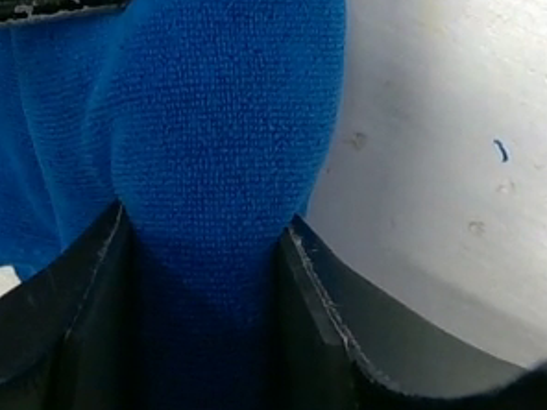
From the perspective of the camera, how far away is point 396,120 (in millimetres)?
163

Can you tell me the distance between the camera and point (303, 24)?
4.86 inches

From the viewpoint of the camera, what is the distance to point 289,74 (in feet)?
0.40

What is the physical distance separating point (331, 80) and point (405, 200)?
46mm

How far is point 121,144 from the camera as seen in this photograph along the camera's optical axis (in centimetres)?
12.5

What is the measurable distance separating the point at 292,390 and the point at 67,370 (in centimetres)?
5.3

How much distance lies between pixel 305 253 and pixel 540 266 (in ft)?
0.22

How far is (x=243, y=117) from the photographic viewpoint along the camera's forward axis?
122 mm

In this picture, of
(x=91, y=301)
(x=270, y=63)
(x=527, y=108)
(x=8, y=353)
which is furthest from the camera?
(x=527, y=108)

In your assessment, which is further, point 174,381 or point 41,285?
point 174,381

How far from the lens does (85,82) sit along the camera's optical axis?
0.428 feet

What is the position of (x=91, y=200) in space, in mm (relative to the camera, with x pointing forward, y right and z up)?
(136, -35, 1)

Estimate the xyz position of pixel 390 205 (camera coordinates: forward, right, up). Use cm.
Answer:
(16.7, 2.6, 0.0)

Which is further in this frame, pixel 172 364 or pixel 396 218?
pixel 396 218

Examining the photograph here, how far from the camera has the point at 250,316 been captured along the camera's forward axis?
5.03 inches

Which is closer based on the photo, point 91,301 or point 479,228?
point 91,301

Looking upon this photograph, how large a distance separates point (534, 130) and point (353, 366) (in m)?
0.09

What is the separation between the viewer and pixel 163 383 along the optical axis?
130 mm

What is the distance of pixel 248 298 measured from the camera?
0.13m

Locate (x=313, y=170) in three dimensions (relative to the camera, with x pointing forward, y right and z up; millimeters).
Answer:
(130, 7, 6)

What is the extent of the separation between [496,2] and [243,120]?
6.6 cm

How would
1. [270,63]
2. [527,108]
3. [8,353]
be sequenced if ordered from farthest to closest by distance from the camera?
[527,108] > [270,63] > [8,353]

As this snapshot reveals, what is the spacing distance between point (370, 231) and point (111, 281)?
0.07 meters
